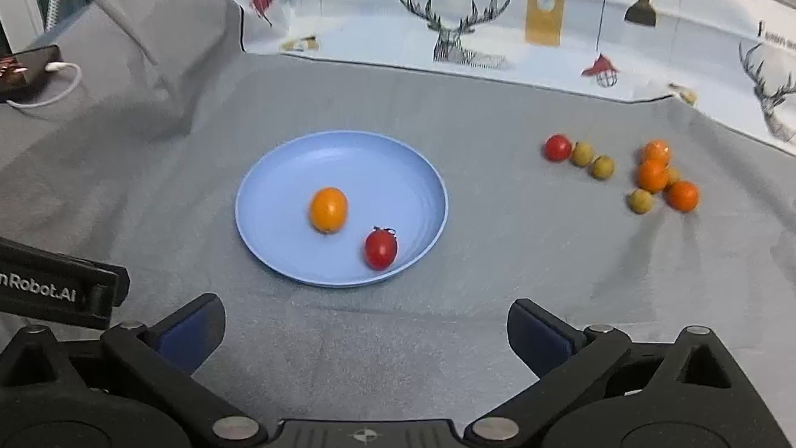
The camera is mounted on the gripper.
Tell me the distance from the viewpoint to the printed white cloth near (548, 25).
63.0 cm.
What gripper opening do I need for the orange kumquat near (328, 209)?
3.2 cm.
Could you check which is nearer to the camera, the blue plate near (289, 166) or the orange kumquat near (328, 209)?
The orange kumquat.
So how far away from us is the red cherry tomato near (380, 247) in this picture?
35.9 cm.
